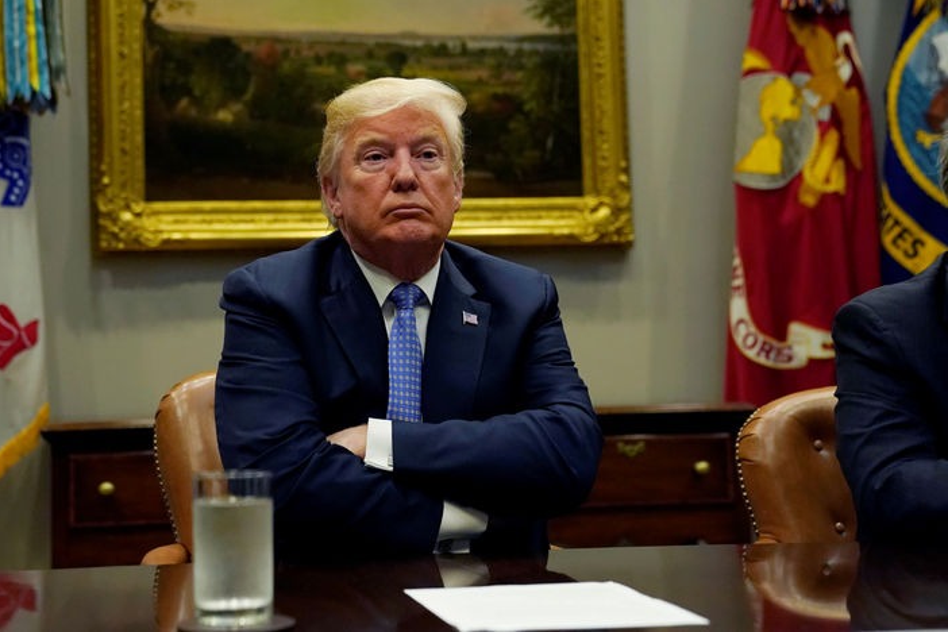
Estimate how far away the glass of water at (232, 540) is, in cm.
124.6
